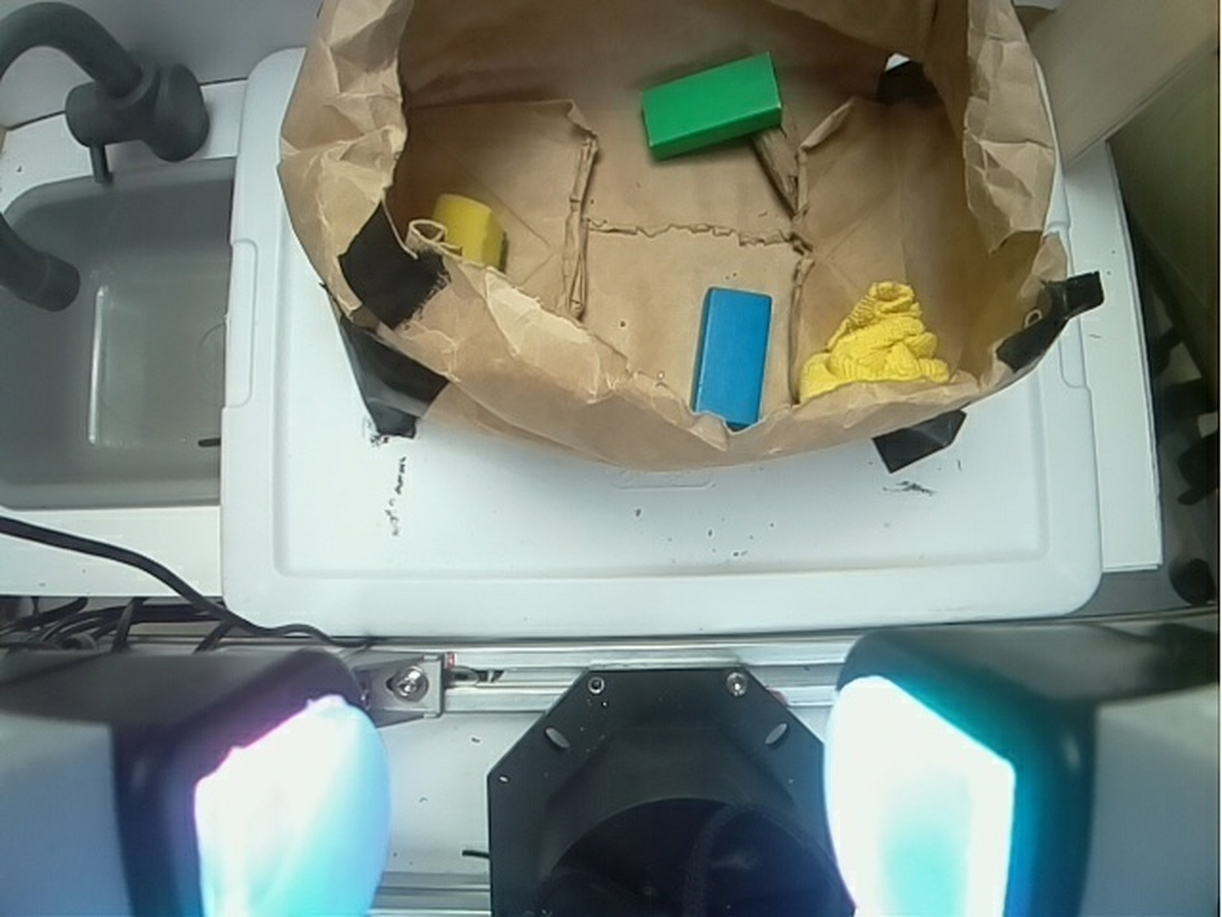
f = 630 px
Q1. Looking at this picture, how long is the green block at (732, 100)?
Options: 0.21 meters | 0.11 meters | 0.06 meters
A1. 0.06 meters

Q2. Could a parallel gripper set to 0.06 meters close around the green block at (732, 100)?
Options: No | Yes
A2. Yes

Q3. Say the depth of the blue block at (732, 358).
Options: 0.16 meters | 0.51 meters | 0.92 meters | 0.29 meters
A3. 0.29 meters

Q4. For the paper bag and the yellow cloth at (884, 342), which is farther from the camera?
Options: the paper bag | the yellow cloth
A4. the paper bag

